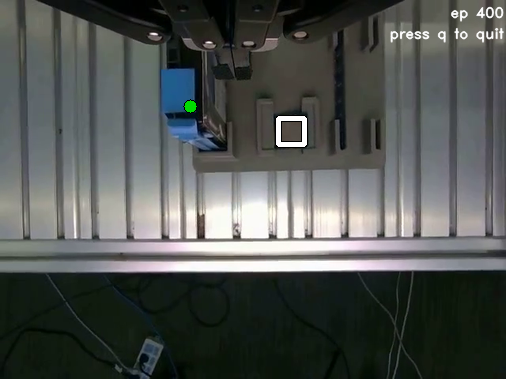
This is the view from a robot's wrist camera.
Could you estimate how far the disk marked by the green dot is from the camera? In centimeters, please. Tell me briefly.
About 18.7cm.
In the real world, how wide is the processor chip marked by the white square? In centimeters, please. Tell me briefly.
About 3.2cm across.
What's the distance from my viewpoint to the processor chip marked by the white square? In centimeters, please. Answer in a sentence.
Its depth is about 32.7cm.
